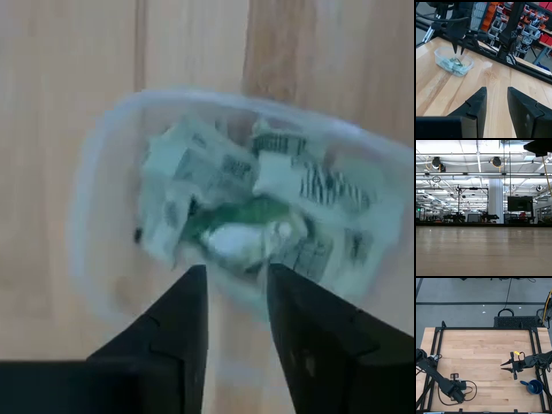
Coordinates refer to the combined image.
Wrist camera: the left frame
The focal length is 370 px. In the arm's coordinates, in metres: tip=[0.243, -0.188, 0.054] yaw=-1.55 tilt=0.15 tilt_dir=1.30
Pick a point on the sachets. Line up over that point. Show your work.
Sachets: pixel (290, 183)
Going straight down, the gripper lands at: (240, 231)
Gap right in the image ≈ 0.018 m
Gap up in the image ≈ 0.018 m
Image right, in the arm's axes = (cos(yaw), sin(yaw)) = (cos(-1.55), sin(-1.55)) = (0.021, -1.000)
Image up, in the arm's axes = (-sin(yaw), cos(yaw)) = (1.000, 0.021)
Move = gap right * image right + gap up * image up = 0.018 * (0.021, -1.000) + 0.018 * (1.000, 0.021) = (0.018, -0.018) m
Target = tip + move = (0.243, -0.188) + (0.018, -0.018) = (0.261, -0.206) m
Distance to move = sqrt(0.018^2 + (-0.018)^2) = 0.025 m
Lined up already (within 0.02 m)? 0.025 >= 0.02, so no
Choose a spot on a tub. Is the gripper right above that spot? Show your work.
Tub: pixel (95, 173)
Going straight down, the gripper lands at: (240, 231)
Gap right in the image ≈ -0.070 m
Gap up in the image ≈ 0.015 m
Image right, in the arm's axes = (cos(yaw), sin(yaw)) = (cos(-1.55), sin(-1.55)) = (0.021, -1.000)
Image up, in the arm's axes = (-sin(yaw), cos(yaw)) = (1.000, 0.021)
Move = gap right * image right + gap up * image up = -0.070 * (0.021, -1.000) + 0.015 * (1.000, 0.021) = (0.014, 0.070) m
Target = tip + move = (0.243, -0.188) + (0.014, 0.070) = (0.257, -0.118) m
Distance to move = sqrt(0.014^2 + 0.070^2) = 0.071 m
Lined up (within 0.02 m)? 0.071 >= 0.02, so no
